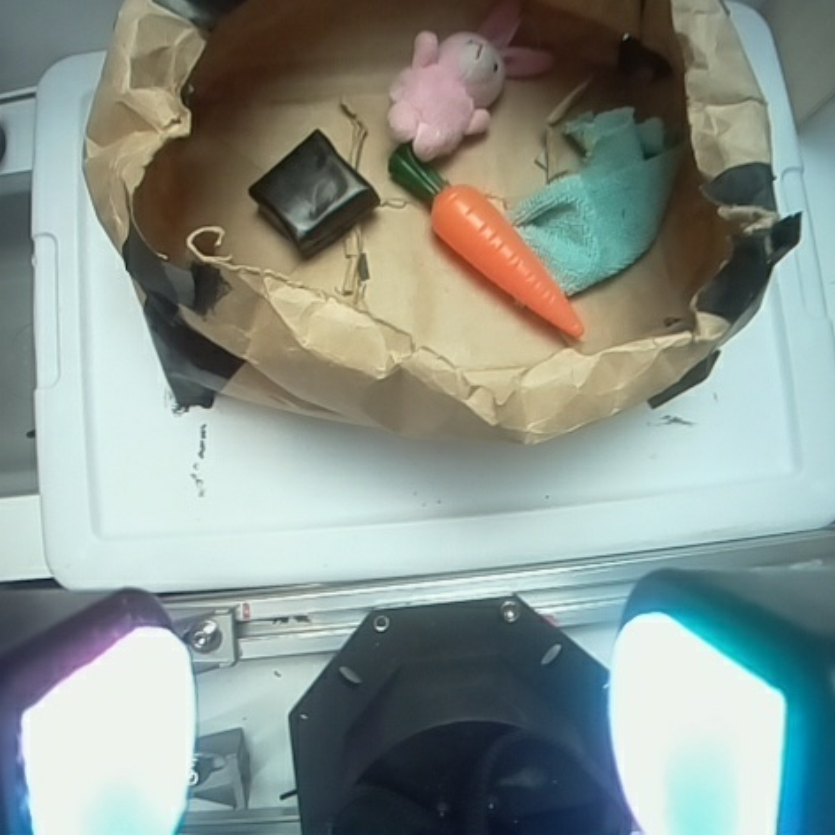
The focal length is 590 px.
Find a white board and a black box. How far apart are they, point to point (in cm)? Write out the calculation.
White board: pixel (430, 490), depth ≈ 28.9 cm
Black box: pixel (314, 191), depth ≈ 27.6 cm
Gap across the image ≈ 15.4 cm
Depth gap = 28.9 − 27.6 = 1.3 cm
Distance = √(gap across the image² + depth gap²) = √(15.4² + 1.3²) = 15.5 cm
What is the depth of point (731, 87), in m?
0.196
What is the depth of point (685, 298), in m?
0.285
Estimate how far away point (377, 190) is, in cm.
30.4
